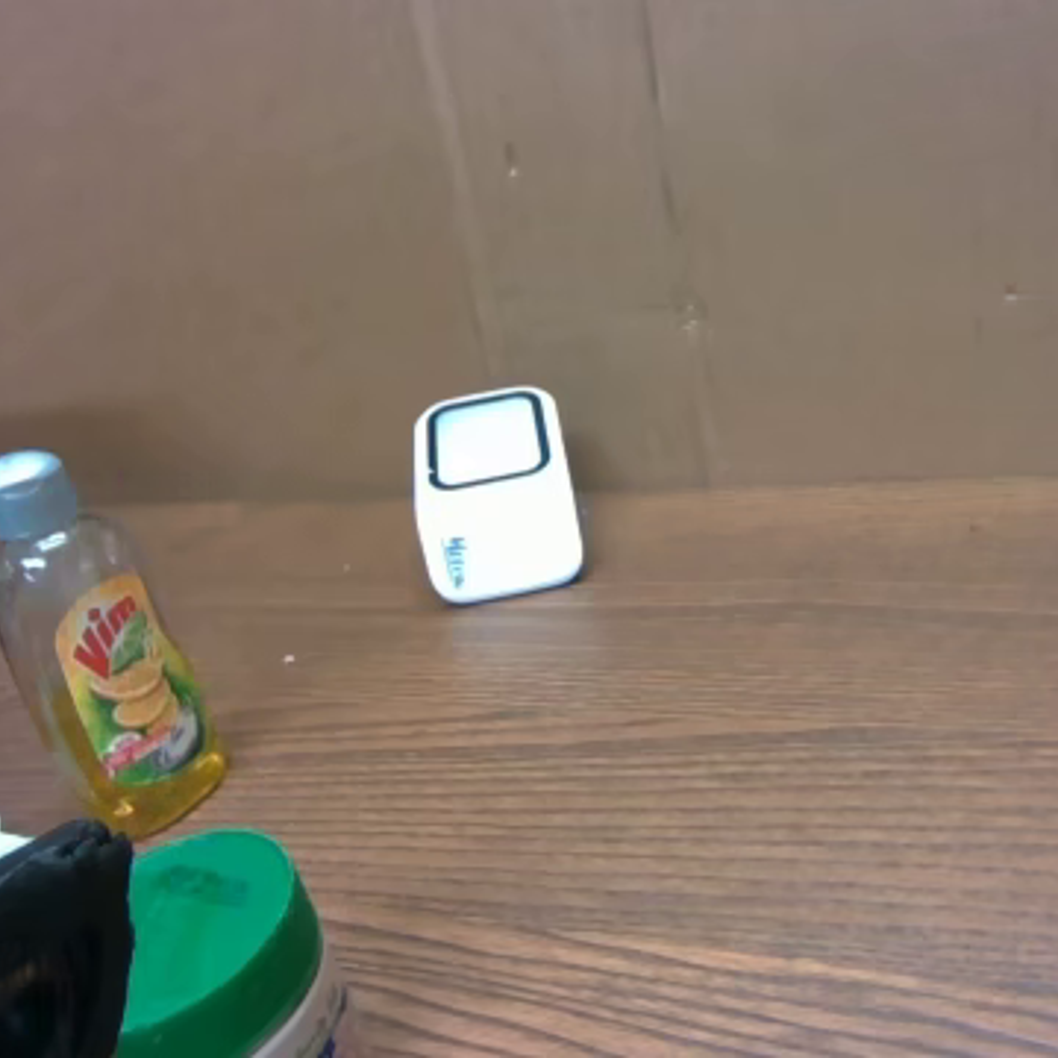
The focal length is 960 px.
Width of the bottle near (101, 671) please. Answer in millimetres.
63 millimeters
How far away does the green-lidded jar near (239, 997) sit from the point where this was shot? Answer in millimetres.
226 millimeters
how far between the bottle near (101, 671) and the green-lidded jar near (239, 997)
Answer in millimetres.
202 millimeters
